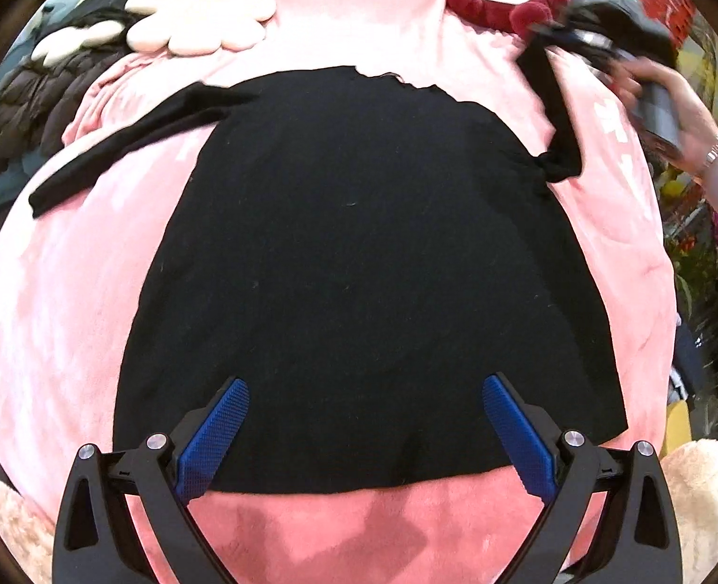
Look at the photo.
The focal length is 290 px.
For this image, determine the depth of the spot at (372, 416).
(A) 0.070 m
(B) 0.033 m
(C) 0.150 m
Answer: C
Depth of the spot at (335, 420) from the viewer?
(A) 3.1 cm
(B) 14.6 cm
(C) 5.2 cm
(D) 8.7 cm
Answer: B
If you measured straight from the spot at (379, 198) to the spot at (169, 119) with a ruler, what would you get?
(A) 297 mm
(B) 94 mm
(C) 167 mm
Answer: A
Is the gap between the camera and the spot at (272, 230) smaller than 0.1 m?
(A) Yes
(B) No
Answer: B
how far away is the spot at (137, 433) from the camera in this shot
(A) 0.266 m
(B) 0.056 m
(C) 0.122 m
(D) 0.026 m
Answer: C
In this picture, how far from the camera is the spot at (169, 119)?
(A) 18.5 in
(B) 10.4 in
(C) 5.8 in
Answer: B
